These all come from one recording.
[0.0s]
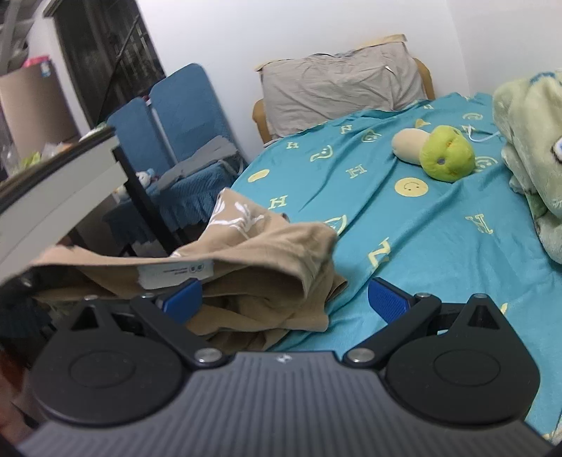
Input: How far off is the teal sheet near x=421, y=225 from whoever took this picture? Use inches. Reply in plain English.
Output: That's 13.8 inches.
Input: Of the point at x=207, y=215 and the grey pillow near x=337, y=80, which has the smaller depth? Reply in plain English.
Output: It's the grey pillow near x=337, y=80.
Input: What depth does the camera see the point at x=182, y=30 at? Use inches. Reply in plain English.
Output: Maybe 41.4 inches.
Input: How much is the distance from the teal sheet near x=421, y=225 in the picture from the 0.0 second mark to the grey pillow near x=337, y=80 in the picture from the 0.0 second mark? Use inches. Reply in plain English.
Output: Roughly 31.1 inches.
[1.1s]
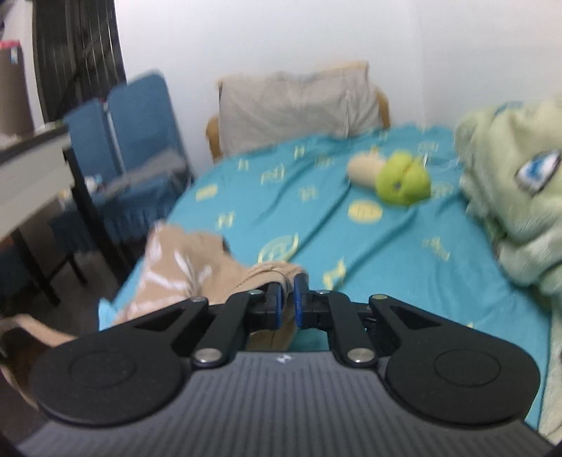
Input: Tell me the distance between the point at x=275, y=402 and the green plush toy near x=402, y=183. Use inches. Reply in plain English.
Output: My estimate is 19.4 inches.
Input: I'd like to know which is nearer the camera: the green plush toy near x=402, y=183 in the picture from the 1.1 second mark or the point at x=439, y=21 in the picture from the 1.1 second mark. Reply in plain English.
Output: Looks like the green plush toy near x=402, y=183 in the picture from the 1.1 second mark.
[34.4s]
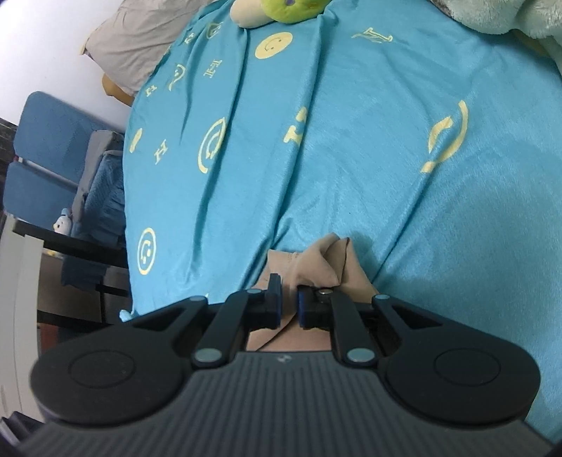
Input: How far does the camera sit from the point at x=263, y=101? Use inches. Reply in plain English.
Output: Roughly 11.6 inches from the viewpoint.
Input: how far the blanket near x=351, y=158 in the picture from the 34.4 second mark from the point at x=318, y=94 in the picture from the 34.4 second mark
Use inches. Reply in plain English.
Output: Approximately 3.7 inches.
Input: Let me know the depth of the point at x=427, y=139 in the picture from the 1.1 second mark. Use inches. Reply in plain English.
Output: It's roughly 33.5 inches from the lens.
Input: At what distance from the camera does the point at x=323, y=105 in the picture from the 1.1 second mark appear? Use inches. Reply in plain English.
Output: Around 38.3 inches.
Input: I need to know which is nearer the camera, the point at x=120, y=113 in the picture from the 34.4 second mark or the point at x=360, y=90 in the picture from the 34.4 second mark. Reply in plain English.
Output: The point at x=360, y=90 in the picture from the 34.4 second mark is nearer.
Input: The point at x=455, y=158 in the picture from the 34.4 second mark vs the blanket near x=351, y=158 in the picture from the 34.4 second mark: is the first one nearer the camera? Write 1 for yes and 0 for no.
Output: 1
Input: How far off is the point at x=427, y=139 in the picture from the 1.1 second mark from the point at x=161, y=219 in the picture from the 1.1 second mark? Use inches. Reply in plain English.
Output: Roughly 43.6 inches.
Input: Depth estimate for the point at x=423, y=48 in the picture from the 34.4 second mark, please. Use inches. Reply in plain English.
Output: 8.2 inches from the camera.
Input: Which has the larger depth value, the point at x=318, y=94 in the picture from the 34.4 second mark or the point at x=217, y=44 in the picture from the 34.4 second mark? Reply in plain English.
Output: The point at x=217, y=44 in the picture from the 34.4 second mark, it's more distant.
